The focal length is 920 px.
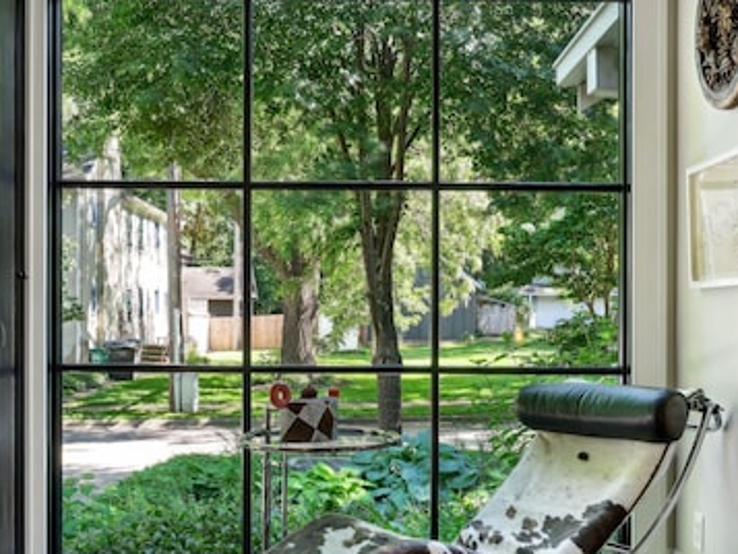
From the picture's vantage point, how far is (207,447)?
12.2 ft

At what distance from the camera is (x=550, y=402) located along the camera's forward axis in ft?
10.2

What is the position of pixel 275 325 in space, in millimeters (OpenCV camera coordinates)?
(-368, 193, 3636)

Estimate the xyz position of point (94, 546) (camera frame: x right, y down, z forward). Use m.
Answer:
(-1.11, 1.08, 3.64)

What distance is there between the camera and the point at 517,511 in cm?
297

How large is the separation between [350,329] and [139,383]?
2.85 feet

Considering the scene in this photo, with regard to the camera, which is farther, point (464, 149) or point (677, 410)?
point (464, 149)

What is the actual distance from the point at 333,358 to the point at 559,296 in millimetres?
933

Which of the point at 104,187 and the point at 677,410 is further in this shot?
the point at 104,187

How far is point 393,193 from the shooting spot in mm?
3673

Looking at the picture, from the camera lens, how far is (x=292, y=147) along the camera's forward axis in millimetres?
3684

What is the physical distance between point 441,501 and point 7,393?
172 cm

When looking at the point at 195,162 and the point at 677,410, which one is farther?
the point at 195,162

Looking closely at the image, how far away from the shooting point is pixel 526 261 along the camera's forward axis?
146 inches

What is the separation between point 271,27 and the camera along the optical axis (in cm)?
371

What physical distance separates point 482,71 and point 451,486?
166 centimetres

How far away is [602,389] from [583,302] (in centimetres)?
74

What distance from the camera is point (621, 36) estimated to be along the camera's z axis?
3713 millimetres

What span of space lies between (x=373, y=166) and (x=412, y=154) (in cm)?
16

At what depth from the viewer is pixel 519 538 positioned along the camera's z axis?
2.84 metres

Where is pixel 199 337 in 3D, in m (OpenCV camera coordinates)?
(-0.67, 0.24, 3.64)
